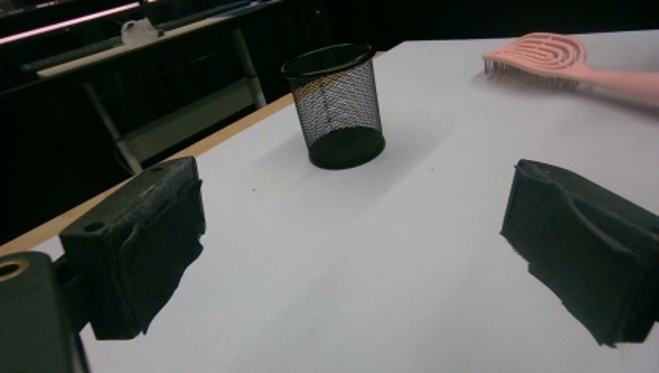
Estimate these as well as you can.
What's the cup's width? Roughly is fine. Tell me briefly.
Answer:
Maybe 8 cm.
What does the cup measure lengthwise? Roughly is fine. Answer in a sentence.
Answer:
I'd put the cup at 13 cm.
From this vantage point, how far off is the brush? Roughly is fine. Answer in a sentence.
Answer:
It's roughly 39 cm from the lens.
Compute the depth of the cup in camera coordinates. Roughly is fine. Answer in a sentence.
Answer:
The camera is 30 cm from the cup.
